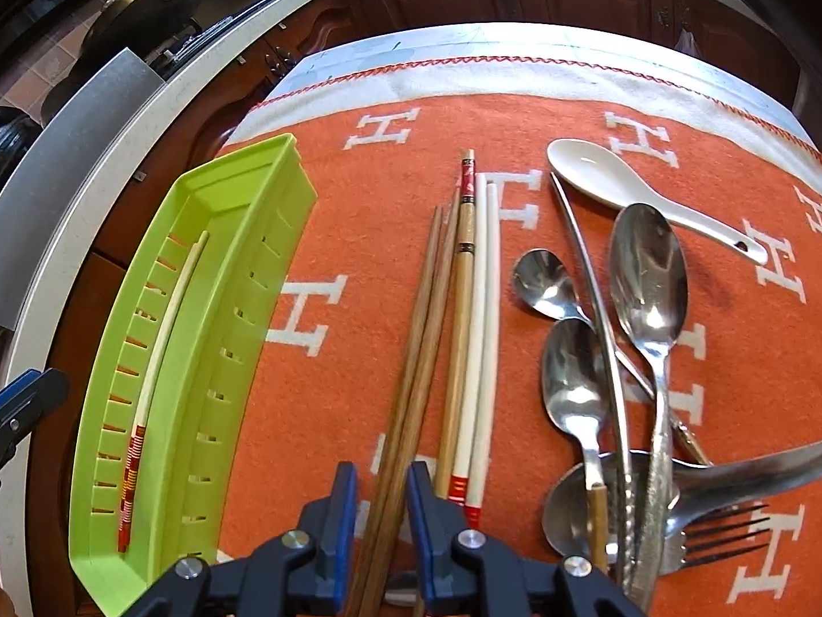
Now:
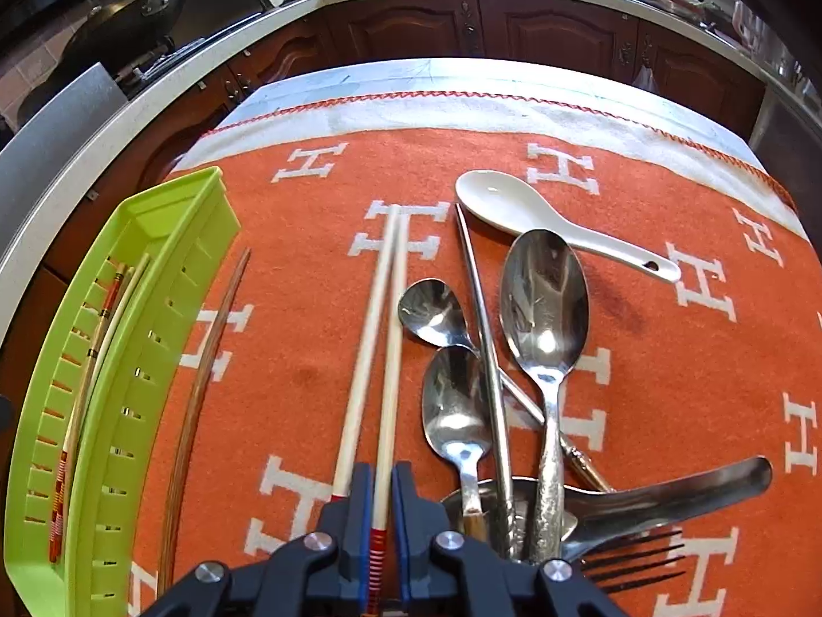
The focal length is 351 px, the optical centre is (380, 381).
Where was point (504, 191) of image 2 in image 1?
[596, 161]
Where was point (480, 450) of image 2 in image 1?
[597, 425]
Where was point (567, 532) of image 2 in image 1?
[672, 505]
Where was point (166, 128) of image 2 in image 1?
[210, 105]
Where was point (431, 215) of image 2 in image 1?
[525, 183]
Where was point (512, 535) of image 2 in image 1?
[630, 508]
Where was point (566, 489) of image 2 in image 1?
[674, 462]
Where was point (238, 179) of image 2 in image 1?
[304, 148]
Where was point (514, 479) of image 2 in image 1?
[632, 453]
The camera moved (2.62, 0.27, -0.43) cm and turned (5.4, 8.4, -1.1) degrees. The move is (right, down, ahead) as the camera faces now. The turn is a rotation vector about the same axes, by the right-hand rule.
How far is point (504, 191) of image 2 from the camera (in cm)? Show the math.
Match in image 1: (596, 161)
Lens distortion: too large to triangulate
Depth ≈ 15.9 cm
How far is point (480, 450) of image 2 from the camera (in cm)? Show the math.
Match in image 1: (597, 425)
Lens distortion: too large to triangulate
Depth ≈ 12.2 cm
